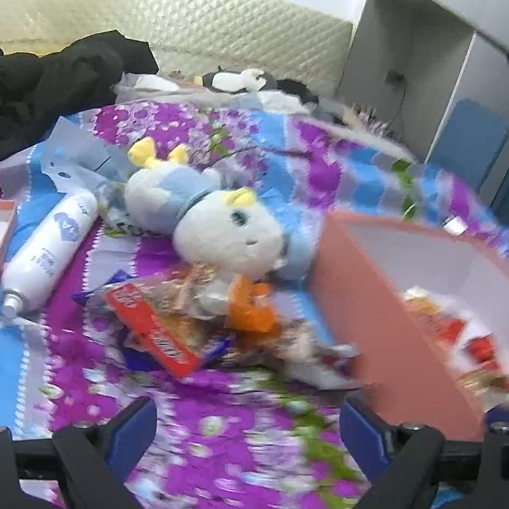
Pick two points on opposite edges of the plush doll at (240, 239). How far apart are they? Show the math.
Real size ≈ 25.5 cm
Edges: (136, 172), (299, 278)
Apparent size = √((299 - 136)² + (278 - 172)²) = 194 px
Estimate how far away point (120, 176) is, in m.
0.542
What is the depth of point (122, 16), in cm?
140.6
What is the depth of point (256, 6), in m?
1.533
